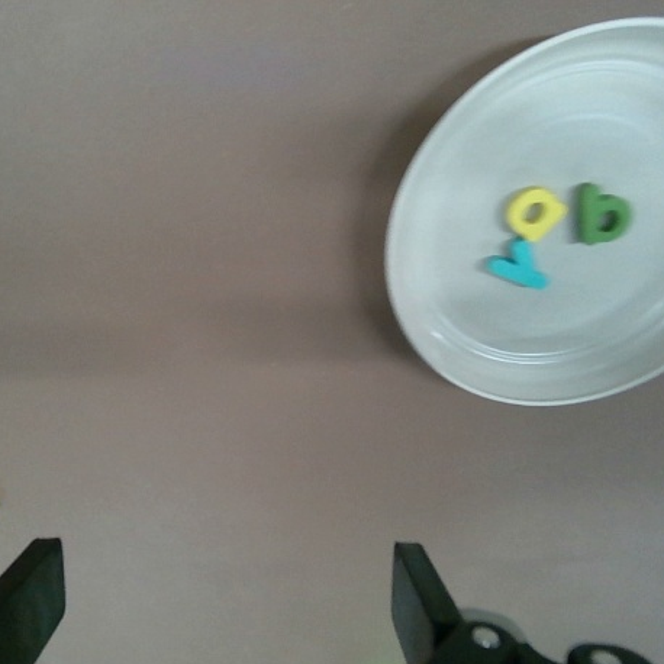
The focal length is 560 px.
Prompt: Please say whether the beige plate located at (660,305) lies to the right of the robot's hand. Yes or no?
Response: Yes.

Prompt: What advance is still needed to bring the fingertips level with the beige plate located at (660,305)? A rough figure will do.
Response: 0.16 m.

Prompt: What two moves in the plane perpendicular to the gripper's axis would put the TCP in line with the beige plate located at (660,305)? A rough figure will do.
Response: 0.23 m to the right, 0.07 m up.

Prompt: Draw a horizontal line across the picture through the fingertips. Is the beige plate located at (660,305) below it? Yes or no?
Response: No.

